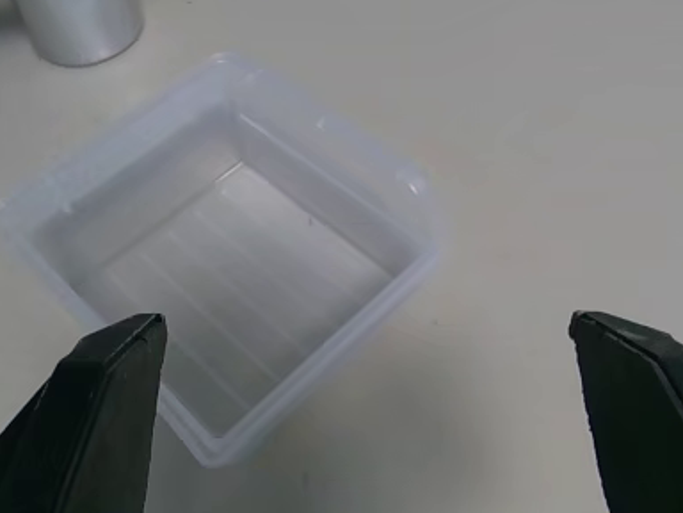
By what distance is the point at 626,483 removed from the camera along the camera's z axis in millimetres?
102

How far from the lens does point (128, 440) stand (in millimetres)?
103

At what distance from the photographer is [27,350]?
0.754 feet

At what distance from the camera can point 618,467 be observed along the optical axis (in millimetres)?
105

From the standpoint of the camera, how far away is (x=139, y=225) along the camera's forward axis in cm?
25.9

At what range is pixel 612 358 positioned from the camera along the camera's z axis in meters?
0.11

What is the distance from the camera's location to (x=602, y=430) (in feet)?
0.36

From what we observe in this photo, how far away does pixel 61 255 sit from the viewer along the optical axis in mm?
243

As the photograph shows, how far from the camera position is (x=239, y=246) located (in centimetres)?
25.2
